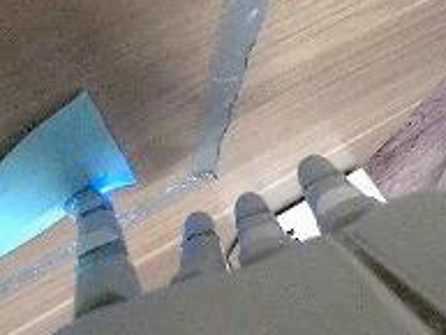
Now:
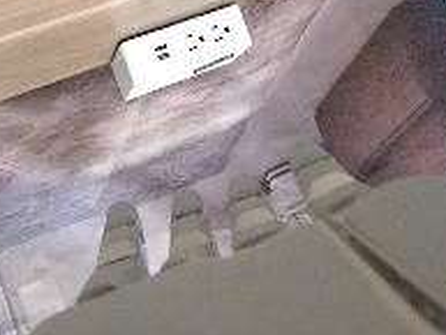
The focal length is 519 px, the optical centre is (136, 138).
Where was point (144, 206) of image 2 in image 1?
out of view
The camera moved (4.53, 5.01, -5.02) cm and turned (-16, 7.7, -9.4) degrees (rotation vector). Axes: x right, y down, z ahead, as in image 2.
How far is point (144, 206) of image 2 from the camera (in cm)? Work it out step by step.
In image 1: out of view, so can't triangulate
Estimated depth ≈ 59.3 cm
